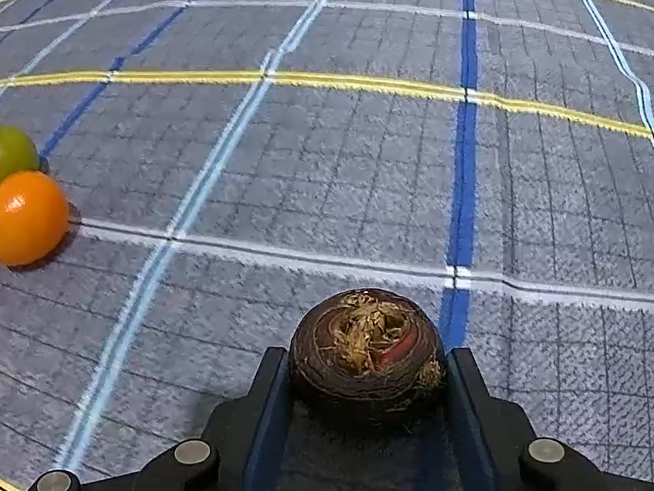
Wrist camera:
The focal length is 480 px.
how far is the dark brown round fruit @ 367,351 from the orange @ 28,208 in real life
Around 13.7 centimeters.
Can you estimate how wide the dark brown round fruit @ 367,351 actually is?
Around 3.6 centimeters.
Find the distance between the orange @ 28,208 and the camera.
Around 14.4 centimeters.
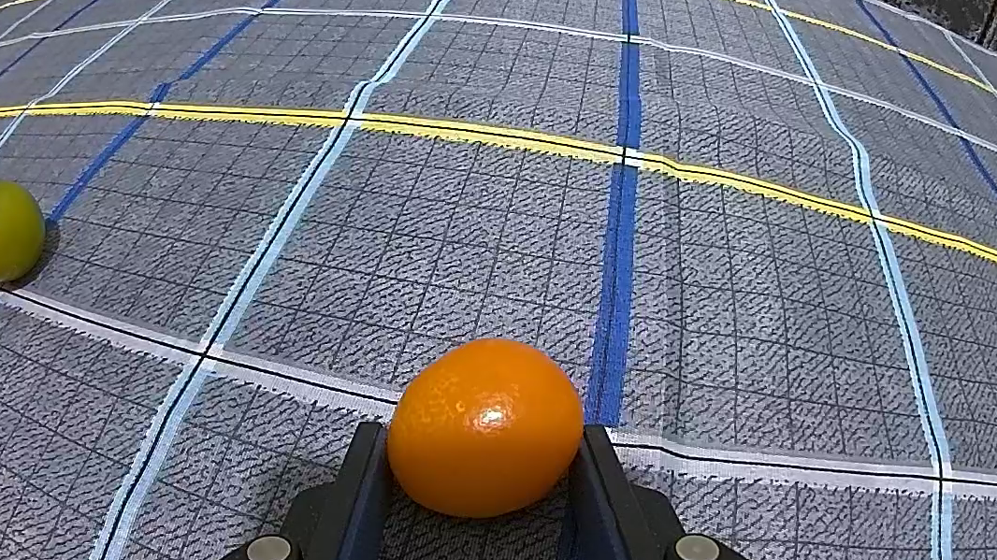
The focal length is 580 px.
Can you estimate how wide the orange @ 488,426 actually is?
Around 3.7 centimeters.
Find the distance between the orange @ 488,426 and the camera.
Around 9.9 centimeters.
